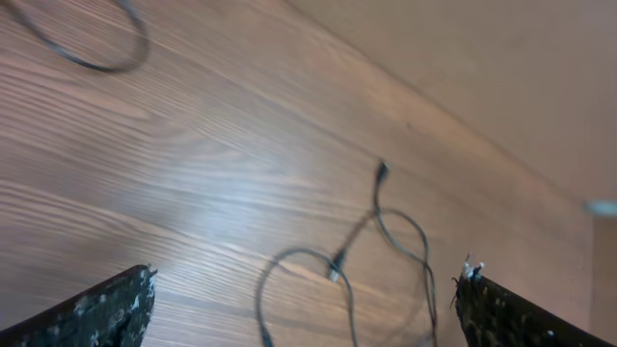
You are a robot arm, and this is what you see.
**Taking depth into account, what's the distance between the point at <533, 21> and the point at <487, 196>? Reply in plain English.**
Estimated: 37.8 cm.

**Can you measure the point at <213, 300> to the point at <125, 256>? Reply in plain English.**
That's roughly 11.5 cm.

**How far from the point at <75, 325> is the point at <251, 196>? Reply in plain English.**
Just about 36.6 cm.

**Along the viewing direction, how far away is the point at <125, 256>? Reply in plain English.**
Roughly 35.1 cm from the viewpoint.

**Which object, the point at <251, 196> or the point at <487, 196>, has more distance to the camera? Reply in plain English.**
I'd go with the point at <487, 196>.

**Could you estimate how far the point at <75, 325> is from the camera? Reply in plain English.**
Roughly 6.4 cm from the viewpoint.

